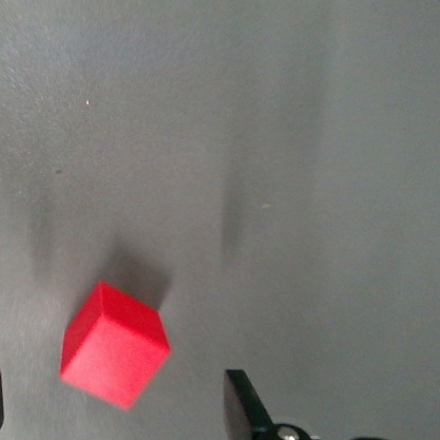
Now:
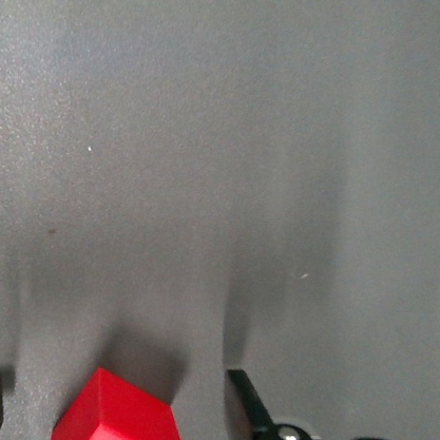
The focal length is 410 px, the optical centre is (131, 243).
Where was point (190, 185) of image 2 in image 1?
[171, 131]
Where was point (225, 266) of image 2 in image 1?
[200, 198]
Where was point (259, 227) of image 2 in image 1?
[228, 165]
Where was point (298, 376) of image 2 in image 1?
[260, 287]
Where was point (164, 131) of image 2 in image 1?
[148, 86]
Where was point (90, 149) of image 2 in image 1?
[87, 102]
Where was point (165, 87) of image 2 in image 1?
[148, 48]
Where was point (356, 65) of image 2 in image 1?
[310, 26]
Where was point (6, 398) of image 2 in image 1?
[27, 307]
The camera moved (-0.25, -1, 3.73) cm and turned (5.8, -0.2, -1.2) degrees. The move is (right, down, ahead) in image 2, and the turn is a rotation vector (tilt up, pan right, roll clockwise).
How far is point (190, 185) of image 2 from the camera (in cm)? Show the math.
Match in image 1: (171, 131)
Lens distortion: small
Without the rotation = (171, 131) rotated by (-5.8, 0.2, 1.2) degrees = (173, 175)
Parallax in x = 173 - 190 = -17 px
Pixels from centre = 173 - 131 = 42 px
Depth = (focal length * move right - pixels from centre * move ahead) / parallax = (410 * (-0.25) - 42 * 3.73) / (-17) = (-102.5 - 156.66) / (-17) = -259.16 / (-17) = 15.2 cm
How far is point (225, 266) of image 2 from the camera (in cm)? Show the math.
Match in image 1: (200, 198)
Lens distortion: small
Without the rotation = (200, 198) rotated by (-5.8, 0.2, 1.2) degrees = (202, 241)
Parallax in y = 241 - 266 = -25 px
Pixels from centre = 241 - 243 = -2 px
Depth = (focal length * move down - pixels from centre * move ahead) / parallax = (410 * (-1) - (-2) * 3.73) / (-25) = (-410 - (-7.46)) / (-25) = -402.54 / (-25) = 16.1 cm
